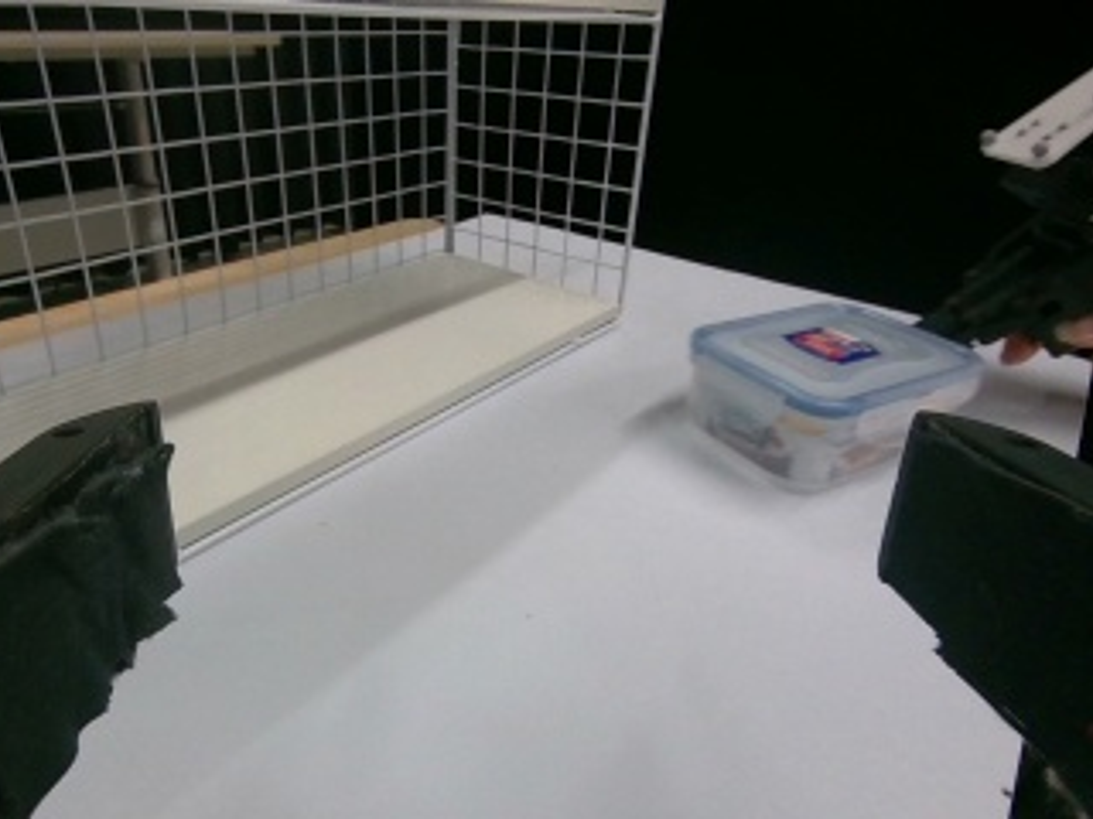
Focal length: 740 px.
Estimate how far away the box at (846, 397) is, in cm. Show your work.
Physical size ≈ 12.7 cm
Endpoints: (691, 397), (968, 397)
Size in pixels = 968 - 691 = 277 px
Depth = focal length · physical size / size in pixels = 740 · 12.7 / 277 = 33.9 cm
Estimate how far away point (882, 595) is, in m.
0.280
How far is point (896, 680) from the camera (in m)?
0.243
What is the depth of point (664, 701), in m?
0.233
